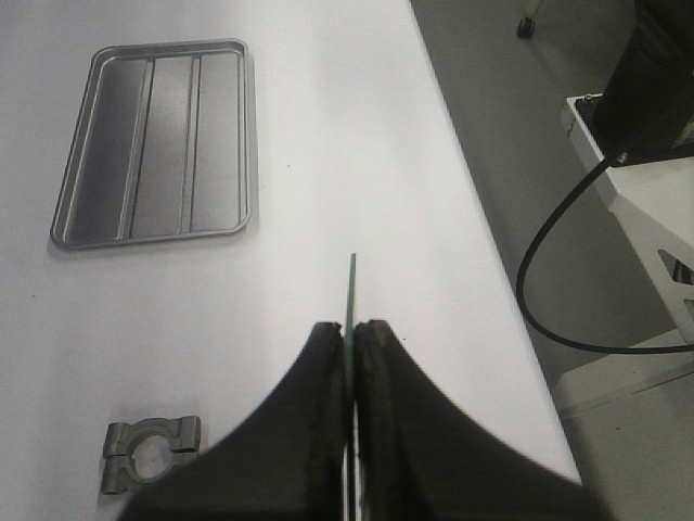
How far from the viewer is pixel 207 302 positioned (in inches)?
14.66

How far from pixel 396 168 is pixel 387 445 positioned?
14.77 inches

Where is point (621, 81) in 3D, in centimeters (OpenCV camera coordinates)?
(21.6, -12.2, 42.3)

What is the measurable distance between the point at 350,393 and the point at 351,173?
13.37 inches

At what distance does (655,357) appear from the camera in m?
0.689

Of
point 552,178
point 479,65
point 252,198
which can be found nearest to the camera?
point 252,198

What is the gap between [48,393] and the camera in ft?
1.101

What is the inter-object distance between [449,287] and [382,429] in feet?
0.992

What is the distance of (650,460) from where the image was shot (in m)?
0.612

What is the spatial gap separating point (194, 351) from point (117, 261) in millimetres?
97

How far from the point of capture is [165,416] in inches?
12.88

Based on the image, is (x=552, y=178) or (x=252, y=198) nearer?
(x=252, y=198)

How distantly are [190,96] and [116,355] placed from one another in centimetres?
25.1

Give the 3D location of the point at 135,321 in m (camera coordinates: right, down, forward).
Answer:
(-0.145, 0.058, 0.364)

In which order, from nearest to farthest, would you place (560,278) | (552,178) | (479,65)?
(560,278)
(552,178)
(479,65)

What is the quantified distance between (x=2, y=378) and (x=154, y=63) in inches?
12.39

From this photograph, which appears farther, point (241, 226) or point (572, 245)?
point (572, 245)

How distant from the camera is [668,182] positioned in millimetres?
428

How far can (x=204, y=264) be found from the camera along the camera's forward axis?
390mm

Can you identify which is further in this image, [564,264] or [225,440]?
[564,264]

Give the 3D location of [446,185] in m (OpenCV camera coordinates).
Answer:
(0.080, -0.042, 0.431)

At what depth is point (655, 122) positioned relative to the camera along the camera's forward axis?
1.357 feet

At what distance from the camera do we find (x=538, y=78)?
160.2cm
